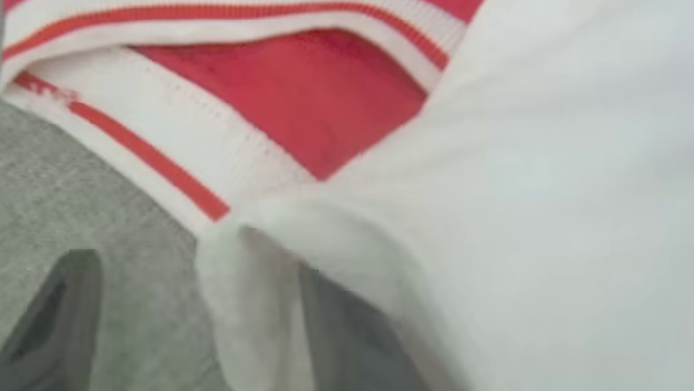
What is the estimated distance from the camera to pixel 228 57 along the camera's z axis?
0.13m

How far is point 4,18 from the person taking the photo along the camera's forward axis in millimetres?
134

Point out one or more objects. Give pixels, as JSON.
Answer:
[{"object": "white sleeve", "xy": [639, 159]}]

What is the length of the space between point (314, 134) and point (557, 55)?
0.142 ft

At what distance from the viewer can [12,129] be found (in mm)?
134

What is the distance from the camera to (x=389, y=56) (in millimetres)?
127

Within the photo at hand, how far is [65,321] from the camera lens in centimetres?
8.4

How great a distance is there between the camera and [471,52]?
0.390 ft

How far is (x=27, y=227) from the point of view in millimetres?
124

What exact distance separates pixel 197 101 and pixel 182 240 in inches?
1.16

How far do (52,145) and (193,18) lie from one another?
0.134ft

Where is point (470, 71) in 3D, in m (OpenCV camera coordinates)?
(0.021, -0.022, 0.117)

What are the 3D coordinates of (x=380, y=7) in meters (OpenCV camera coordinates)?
(0.006, -0.037, 0.129)

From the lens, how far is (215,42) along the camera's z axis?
13.0 centimetres
